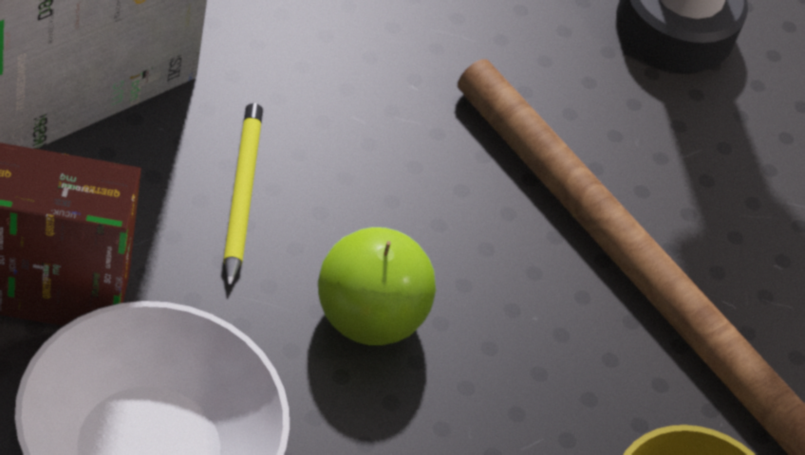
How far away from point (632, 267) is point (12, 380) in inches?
13.61

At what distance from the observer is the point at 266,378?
1028mm

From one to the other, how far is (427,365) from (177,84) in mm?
230

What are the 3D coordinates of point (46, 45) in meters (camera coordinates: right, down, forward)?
(-0.187, -0.096, 1.068)

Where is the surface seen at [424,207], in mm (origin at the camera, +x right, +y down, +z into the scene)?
(13, -12, 1155)

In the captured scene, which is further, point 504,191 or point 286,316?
point 504,191

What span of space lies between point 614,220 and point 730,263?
0.08m

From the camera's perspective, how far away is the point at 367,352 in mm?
1088

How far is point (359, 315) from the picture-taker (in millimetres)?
1052

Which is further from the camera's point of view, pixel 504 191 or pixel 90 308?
pixel 504 191

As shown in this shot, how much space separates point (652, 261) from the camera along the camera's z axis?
1.13 m

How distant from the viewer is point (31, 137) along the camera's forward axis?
1.12 m

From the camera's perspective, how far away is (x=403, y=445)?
1056 millimetres

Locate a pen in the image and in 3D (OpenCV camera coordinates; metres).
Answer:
(242, 190), at (-0.089, -0.021, 1.126)

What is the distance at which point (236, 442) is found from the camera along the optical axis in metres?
1.03

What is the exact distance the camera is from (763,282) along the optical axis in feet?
3.82

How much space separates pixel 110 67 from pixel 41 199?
146mm

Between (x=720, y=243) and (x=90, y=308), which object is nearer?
(x=90, y=308)
